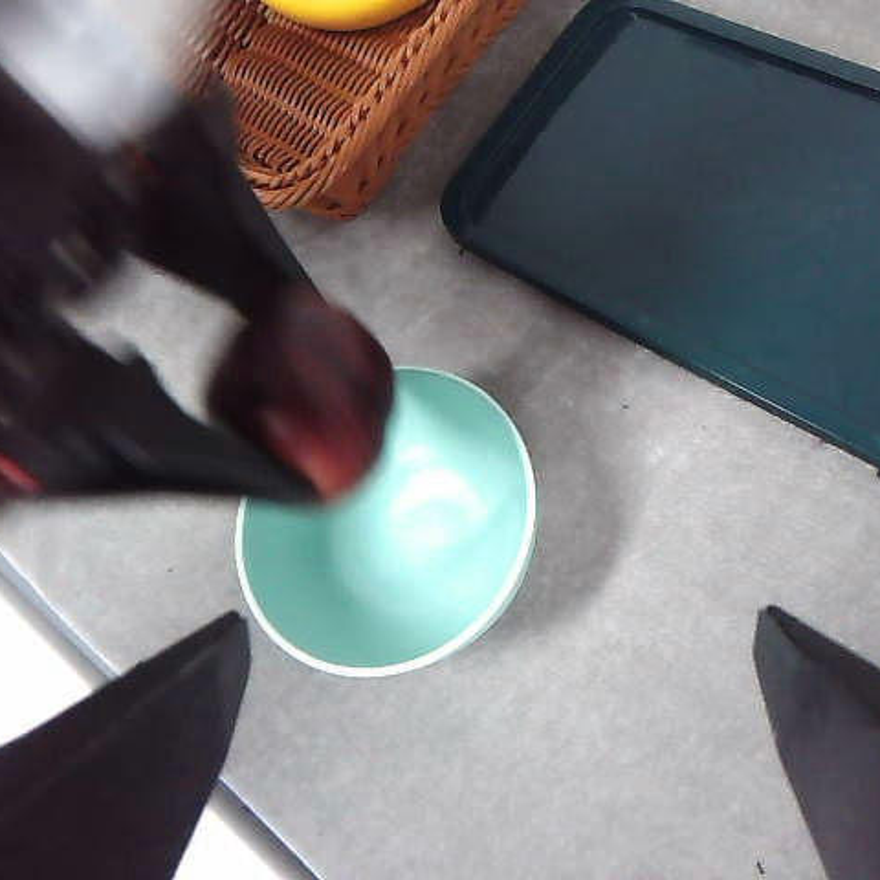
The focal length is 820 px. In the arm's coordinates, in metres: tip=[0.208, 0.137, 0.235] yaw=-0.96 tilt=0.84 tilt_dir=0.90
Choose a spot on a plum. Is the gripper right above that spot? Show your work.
Plum: pixel (308, 389)
Spot straight below the gripper: (669, 746)
Gap right in the picture ≈ -0.072 m
Gap up in the picture ≈ 0.078 m
Picture right, in the arm's axes = (cos(yaw), sin(yaw)) = (cos(-0.96), sin(-0.96)) = (0.574, -0.819)
Picture up, in the arm's axes = (-sin(yaw), cos(yaw)) = (0.819, 0.574)
Move = gap right × picture right + gap up × picture up = -0.072 × (0.574, -0.819) + 0.078 × (0.819, 0.574) = (0.023, 0.104) m
New position = tip + move = (0.208, 0.137) + (0.023, 0.104) = (0.231, 0.241) m
Distance to move = √(0.023² + 0.104²) = 0.107 m
Lined up (within 0.02 m)? 0.107 ≥ 0.02, so no
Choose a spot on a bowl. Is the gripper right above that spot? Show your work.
Bowl: pixel (391, 532)
Spot straight below the gripper: (669, 746)
Gap right in the picture ≈ -0.116 m
Gap up in the picture ≈ 0.089 m
Picture right, in the arm's axes = (cos(yaw), sin(yaw)) = (cos(-0.96), sin(-0.96)) = (0.574, -0.819)
Picture up, in the arm's axes = (-sin(yaw), cos(yaw)) = (0.819, 0.574)
Move = gap right × picture right + gap up × picture up = -0.116 × (0.574, -0.819) + 0.089 × (0.819, 0.574) = (0.006, 0.146) m
New position = tip + move = (0.208, 0.137) + (0.006, 0.146) = (0.214, 0.283) m
Distance to move = √(0.006² + 0.146²) = 0.146 m
Lined up (within 0.02 m)? 0.146 ≥ 0.02, so no
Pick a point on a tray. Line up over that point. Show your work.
Tray: pixel (783, 220)
Spot straight below the gripper: (669, 746)
Gap right in the picture ≈ 0.067 m
Gap up in the picture ≈ 0.217 m
Picture right, in the arm's axes = (cos(yaw), sin(yaw)) = (cos(-0.96), sin(-0.96)) = (0.574, -0.819)
Picture up, in the arm's axes = (-sin(yaw), cos(yaw)) = (0.819, 0.574)
Move = gap right × picture right + gap up × picture up = 0.067 × (0.574, -0.819) + 0.217 × (0.819, 0.574) = (0.216, 0.070) m
New position = tip + move = (0.208, 0.137) + (0.216, 0.070) = (0.424, 0.207) m
Distance to move = √(0.216² + 0.070²) = 0.227 m
Lined up before the move (within 0.02 m)? 0.227 ≥ 0.02, so no
